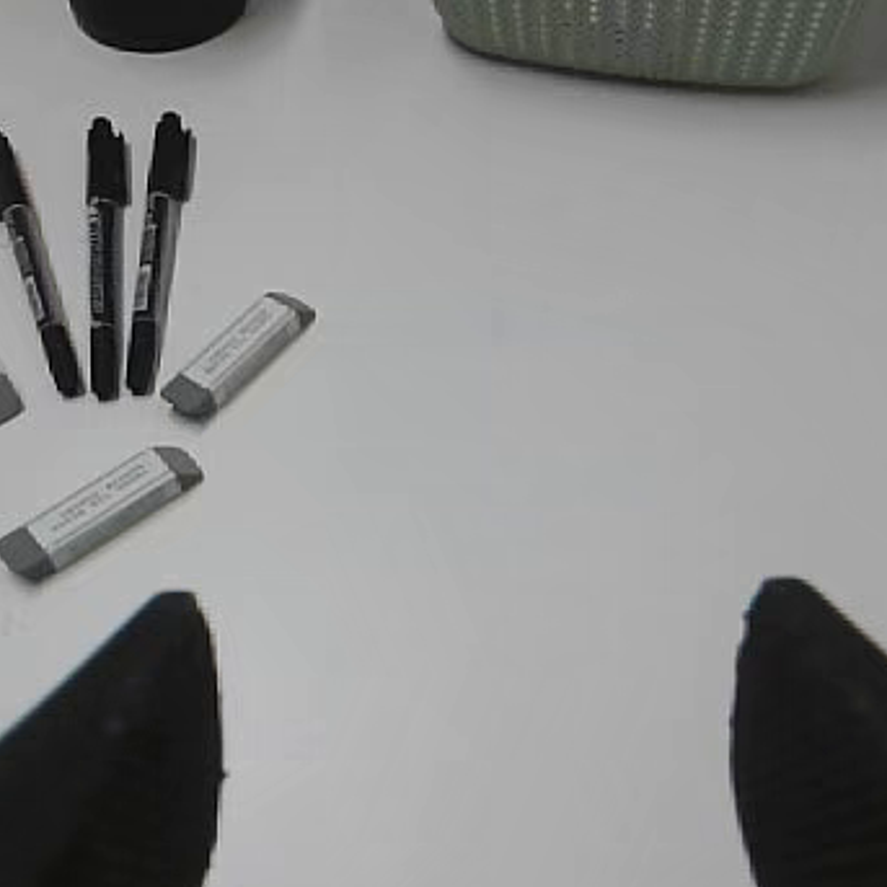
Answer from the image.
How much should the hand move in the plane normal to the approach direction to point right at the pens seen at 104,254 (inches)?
5.0 in to the left / 2.3 in down

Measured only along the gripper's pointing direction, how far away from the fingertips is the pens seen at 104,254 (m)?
0.332 m

